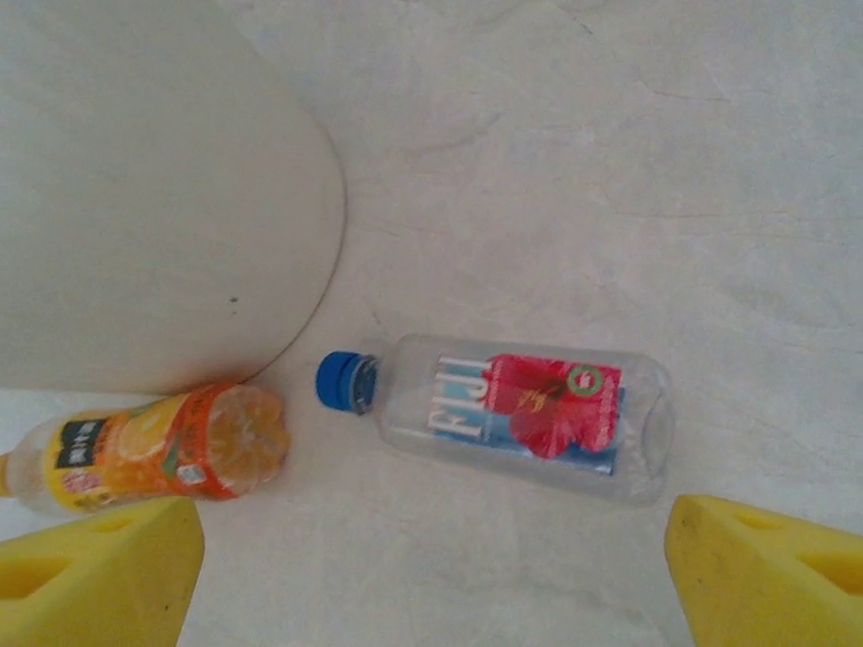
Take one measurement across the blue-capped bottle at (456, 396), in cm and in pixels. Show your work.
Actual size ≈ 16.4 cm
Endpoints: (317, 373), (672, 434)
Size in the image = √((672 - 317)² + (434 - 373)²) = 360 px
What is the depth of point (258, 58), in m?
0.267
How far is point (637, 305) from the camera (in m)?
0.256
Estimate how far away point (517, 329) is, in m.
0.276
